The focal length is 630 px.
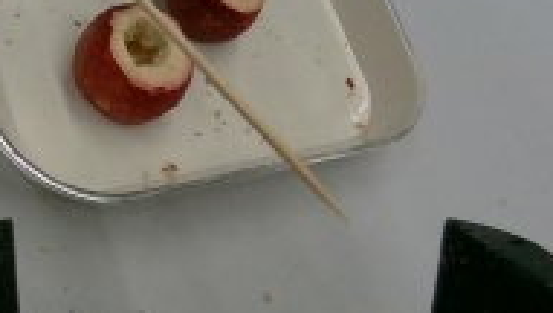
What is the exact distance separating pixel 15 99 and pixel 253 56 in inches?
3.22

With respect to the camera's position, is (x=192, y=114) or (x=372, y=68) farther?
(x=372, y=68)

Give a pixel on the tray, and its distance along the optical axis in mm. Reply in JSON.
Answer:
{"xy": [380, 59], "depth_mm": 235}

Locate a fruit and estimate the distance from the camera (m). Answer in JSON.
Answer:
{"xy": [131, 65], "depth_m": 0.157}

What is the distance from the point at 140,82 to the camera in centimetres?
15.6

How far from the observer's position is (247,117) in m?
0.189

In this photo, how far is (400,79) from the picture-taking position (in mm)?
230

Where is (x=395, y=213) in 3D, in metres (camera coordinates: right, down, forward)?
(0.039, 0.020, 0.225)

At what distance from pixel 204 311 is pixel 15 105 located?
7.3 centimetres

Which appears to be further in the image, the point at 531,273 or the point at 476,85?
the point at 476,85

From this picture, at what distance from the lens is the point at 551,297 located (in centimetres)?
7.8

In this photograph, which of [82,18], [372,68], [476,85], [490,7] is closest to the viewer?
[82,18]

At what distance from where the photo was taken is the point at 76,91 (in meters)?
0.167

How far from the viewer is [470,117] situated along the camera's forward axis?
0.890 feet

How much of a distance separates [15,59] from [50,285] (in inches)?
2.39

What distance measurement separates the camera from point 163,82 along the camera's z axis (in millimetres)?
161

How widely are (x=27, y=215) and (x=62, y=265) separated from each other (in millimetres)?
15

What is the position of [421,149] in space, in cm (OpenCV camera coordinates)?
(5.2, -0.2, 24.6)

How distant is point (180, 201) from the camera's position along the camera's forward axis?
17.6cm
